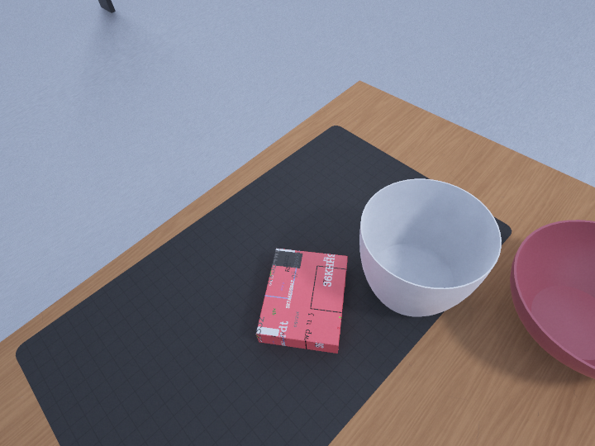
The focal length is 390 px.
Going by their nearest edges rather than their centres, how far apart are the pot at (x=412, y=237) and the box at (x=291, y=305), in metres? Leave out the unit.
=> 0.023
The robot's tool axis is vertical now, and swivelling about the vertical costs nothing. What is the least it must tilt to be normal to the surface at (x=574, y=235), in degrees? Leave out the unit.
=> 71
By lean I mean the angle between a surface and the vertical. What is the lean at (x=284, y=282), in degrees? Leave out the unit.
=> 90
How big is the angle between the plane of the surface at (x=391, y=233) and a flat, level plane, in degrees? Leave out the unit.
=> 73
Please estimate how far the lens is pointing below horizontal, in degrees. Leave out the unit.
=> 53
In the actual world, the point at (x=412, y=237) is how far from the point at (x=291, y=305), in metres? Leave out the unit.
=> 0.212
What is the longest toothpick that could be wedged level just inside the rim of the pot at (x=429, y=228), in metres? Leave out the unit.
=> 0.158
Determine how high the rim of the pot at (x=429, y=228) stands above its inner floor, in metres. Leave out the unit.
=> 0.119
